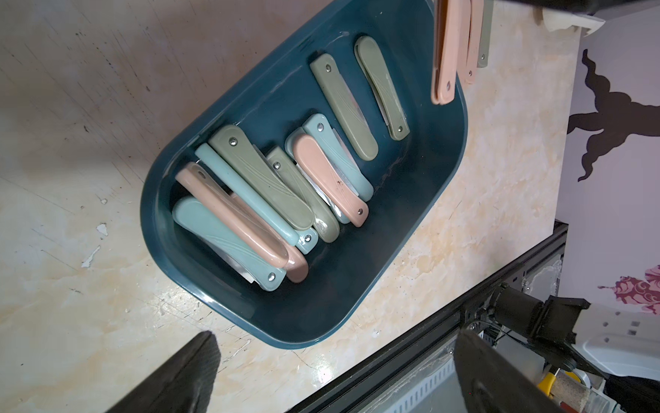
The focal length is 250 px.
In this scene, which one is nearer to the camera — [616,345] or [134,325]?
[134,325]

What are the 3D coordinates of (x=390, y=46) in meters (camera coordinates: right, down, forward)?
(0.054, -0.135, 0.227)

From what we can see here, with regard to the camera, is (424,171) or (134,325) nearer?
(134,325)

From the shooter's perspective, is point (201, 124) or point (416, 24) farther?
point (416, 24)

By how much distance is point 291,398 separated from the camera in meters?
0.266

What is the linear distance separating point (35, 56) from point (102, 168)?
0.192ft

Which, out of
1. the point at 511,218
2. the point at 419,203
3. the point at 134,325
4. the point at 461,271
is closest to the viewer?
the point at 134,325

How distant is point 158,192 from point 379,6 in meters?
0.202

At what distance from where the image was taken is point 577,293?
2.081ft

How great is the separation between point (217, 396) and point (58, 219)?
0.177 meters

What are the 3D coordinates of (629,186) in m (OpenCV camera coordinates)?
(0.627, -0.040, 0.522)

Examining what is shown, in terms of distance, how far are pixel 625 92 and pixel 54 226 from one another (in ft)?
2.834

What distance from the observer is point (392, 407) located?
1.162 feet

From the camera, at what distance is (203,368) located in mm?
95

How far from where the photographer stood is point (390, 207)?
0.800 feet

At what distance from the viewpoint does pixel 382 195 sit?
257 millimetres

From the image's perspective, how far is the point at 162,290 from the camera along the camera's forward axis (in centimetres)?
18.5

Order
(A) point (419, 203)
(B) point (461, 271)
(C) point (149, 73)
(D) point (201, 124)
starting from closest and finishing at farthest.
(D) point (201, 124), (C) point (149, 73), (A) point (419, 203), (B) point (461, 271)

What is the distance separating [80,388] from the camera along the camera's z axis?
0.170 m

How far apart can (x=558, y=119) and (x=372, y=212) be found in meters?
0.483

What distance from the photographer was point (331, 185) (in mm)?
216

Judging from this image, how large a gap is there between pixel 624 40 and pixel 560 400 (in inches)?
32.23

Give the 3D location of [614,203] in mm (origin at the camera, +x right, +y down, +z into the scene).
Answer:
(623, -6, 545)
